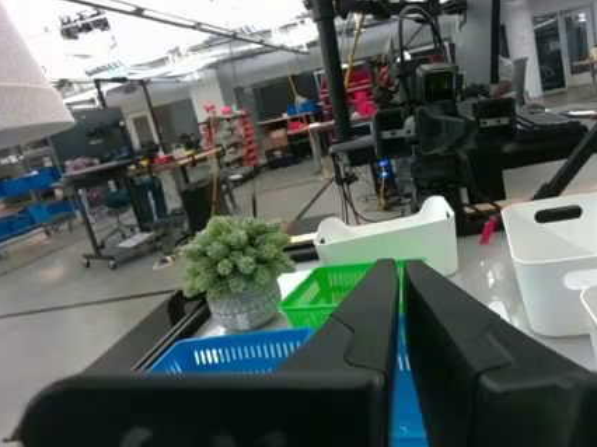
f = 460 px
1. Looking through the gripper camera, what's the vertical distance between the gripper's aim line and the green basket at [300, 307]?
down 23 cm
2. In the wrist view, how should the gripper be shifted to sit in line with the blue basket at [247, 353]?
left 12 cm, then down 23 cm
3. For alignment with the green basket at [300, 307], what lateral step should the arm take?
left 8 cm
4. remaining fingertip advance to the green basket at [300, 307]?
34 cm
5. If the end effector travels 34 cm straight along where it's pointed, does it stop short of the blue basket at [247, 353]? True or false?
false
